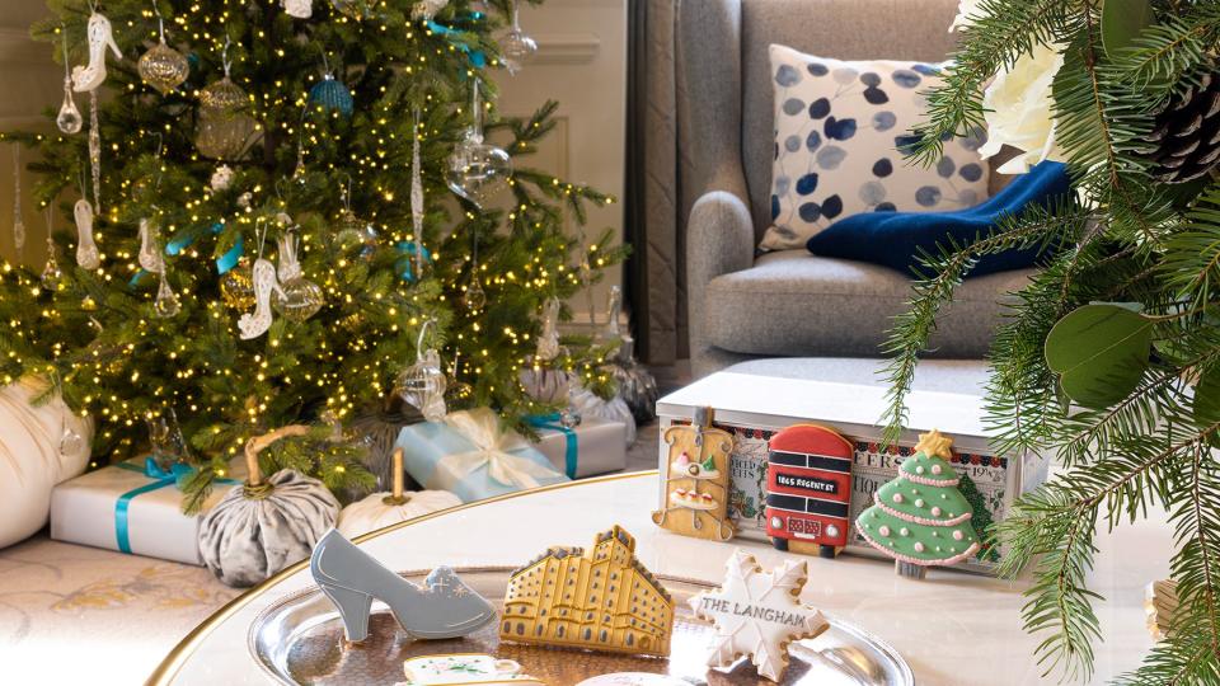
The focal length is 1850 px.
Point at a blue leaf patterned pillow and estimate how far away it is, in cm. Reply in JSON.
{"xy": [858, 145], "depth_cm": 362.1}
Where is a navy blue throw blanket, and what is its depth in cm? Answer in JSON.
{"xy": [935, 228], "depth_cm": 321.7}
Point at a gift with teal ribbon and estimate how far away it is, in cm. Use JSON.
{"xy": [132, 511], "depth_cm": 303.6}
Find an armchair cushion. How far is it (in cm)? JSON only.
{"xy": [840, 309], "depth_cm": 319.4}
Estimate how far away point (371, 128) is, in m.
3.05
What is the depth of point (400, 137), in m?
3.06
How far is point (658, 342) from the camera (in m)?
4.51
